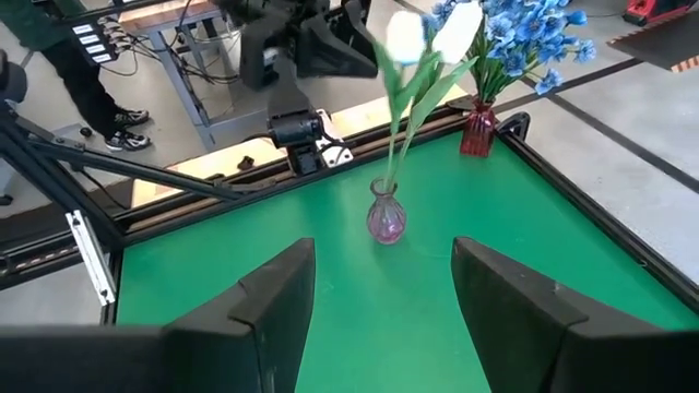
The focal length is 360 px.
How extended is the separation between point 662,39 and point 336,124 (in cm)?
271.8

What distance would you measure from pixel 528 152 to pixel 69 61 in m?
2.04

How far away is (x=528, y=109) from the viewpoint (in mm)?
2033

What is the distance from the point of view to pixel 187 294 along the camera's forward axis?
54.1 cm

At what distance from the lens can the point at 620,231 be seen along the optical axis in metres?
0.50

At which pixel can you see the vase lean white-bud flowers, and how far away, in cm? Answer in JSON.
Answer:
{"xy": [454, 35], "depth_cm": 35.2}

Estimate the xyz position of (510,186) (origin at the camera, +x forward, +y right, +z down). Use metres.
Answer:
(0.604, 0.277, -0.013)

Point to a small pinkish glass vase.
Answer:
(384, 219)

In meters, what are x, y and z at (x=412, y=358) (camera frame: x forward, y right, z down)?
(0.438, 0.080, 0.204)

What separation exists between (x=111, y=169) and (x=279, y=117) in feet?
0.85

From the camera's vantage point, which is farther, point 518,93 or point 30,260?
point 518,93

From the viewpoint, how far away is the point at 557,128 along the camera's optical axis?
74.90 inches

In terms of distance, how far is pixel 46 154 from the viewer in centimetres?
47.7

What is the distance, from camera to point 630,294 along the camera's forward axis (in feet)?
1.49

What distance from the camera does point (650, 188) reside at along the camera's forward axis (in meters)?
1.56

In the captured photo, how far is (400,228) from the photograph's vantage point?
527mm

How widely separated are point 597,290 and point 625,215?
132.2 cm

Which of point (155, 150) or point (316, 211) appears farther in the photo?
point (155, 150)
